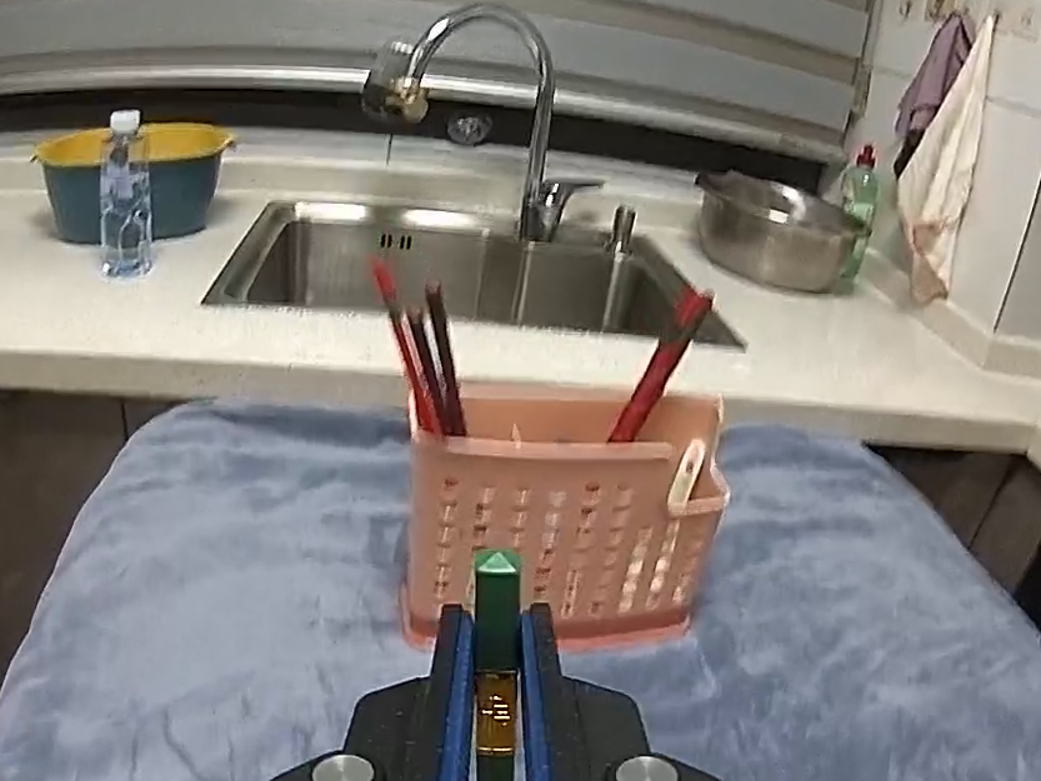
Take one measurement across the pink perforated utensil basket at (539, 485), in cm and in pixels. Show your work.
Physical size ≈ 15.4 cm
Edges: (561, 642), (569, 390)
Size in the image = √((569 - 561)² + (642 - 390)²) = 252 px
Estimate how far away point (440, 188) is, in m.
1.139
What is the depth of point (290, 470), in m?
0.597
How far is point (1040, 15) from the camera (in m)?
0.714
